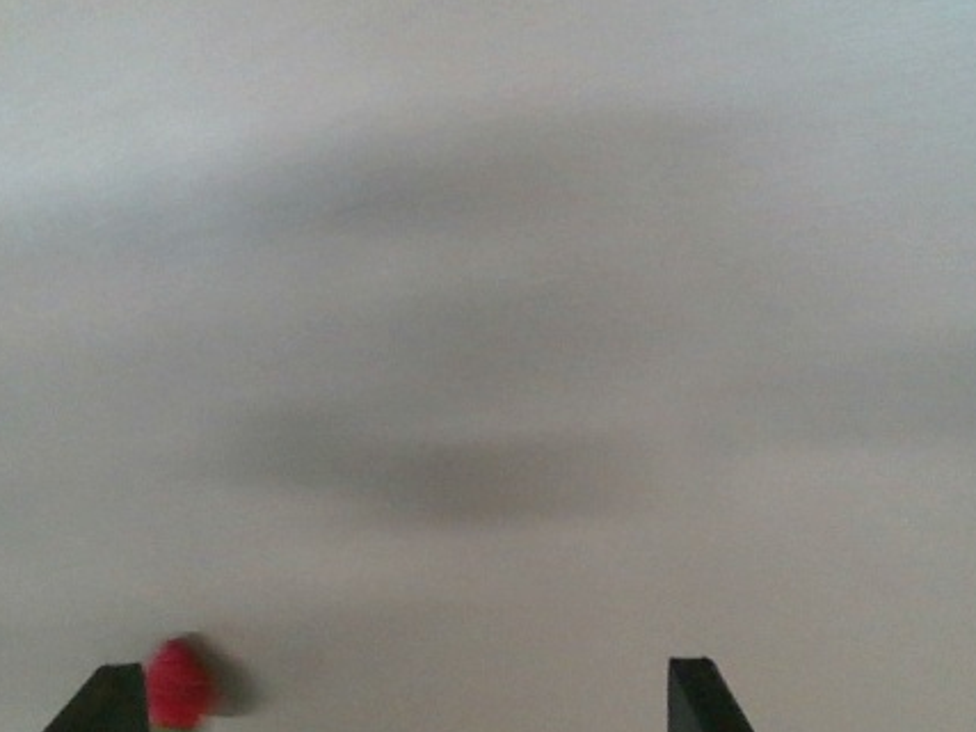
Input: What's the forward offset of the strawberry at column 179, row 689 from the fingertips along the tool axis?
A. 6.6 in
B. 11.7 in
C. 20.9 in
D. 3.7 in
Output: A
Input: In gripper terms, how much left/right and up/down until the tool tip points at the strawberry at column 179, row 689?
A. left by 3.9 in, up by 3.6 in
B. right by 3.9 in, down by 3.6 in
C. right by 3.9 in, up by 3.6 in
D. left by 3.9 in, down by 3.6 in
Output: D
